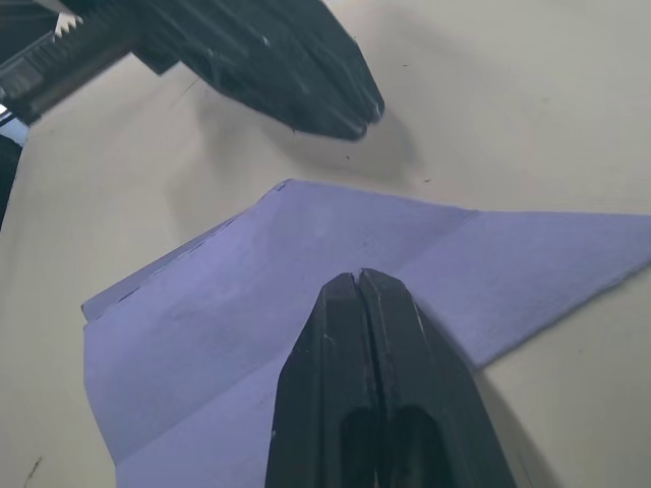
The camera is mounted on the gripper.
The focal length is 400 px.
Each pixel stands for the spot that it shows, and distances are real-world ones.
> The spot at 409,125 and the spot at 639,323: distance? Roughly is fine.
78 mm
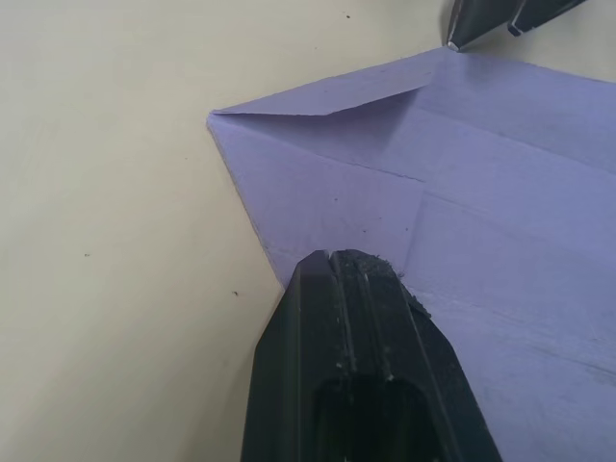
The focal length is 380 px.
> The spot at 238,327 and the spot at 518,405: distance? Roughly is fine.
67 mm
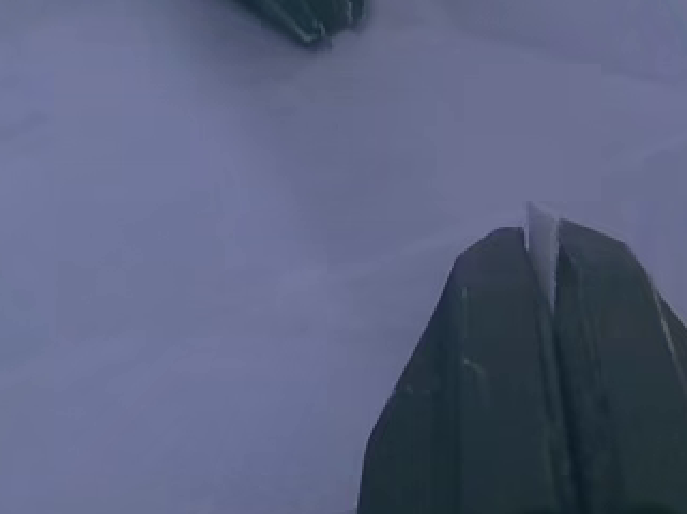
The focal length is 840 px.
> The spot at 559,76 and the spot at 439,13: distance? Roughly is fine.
22 mm
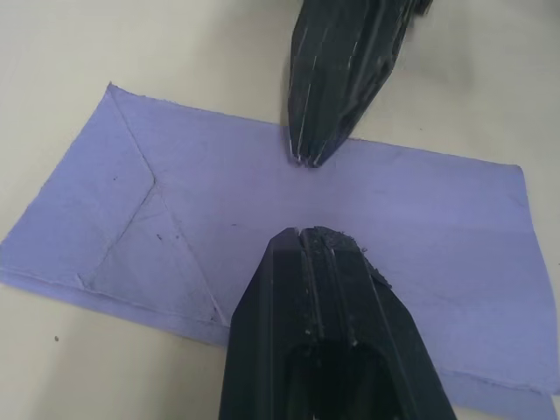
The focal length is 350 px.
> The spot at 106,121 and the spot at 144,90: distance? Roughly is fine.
18 mm
